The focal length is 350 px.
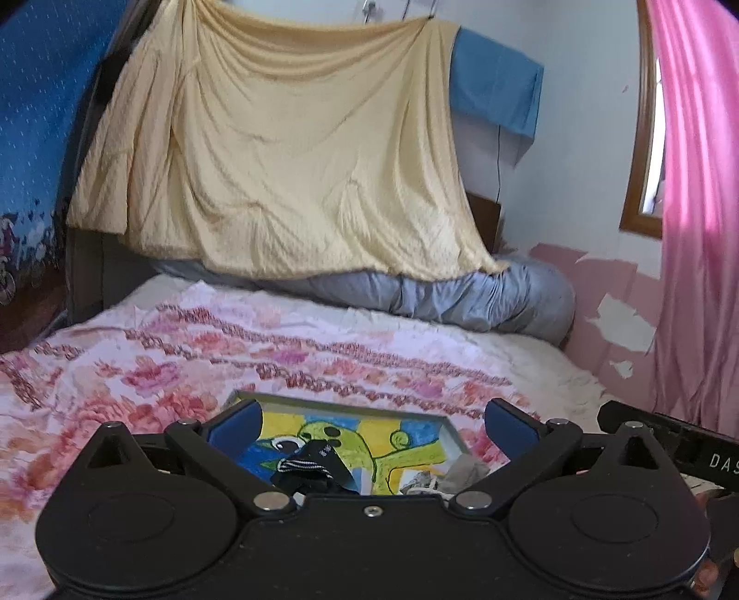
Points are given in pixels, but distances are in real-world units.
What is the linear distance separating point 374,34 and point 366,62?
194 millimetres

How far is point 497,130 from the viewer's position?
1668 millimetres

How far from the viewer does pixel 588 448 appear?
8.0 centimetres

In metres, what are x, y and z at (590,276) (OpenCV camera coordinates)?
(0.866, -0.166, 1.177)

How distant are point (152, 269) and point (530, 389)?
4.041 ft

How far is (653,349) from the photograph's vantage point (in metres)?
0.83

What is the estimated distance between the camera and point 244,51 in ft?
3.47

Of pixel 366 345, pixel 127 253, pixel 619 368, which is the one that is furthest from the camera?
pixel 127 253

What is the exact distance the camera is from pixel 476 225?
69.95 inches

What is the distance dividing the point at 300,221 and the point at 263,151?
1.169 ft

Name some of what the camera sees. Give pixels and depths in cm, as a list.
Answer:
- tray [455, 437]: 52.6 cm
- yellow blanket [287, 153]: 117.6 cm
- floral sheet [153, 364]: 51.1 cm
- black sock [306, 461]: 35.3 cm

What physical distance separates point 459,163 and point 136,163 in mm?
1554

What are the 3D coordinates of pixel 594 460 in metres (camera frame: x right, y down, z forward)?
(0.063, 0.041, 0.078)

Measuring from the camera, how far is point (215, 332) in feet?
2.33

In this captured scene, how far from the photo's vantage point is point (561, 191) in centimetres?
138.1

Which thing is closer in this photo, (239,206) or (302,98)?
(239,206)

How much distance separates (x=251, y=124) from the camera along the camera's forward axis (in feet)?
3.67

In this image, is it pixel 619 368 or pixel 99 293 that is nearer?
pixel 619 368
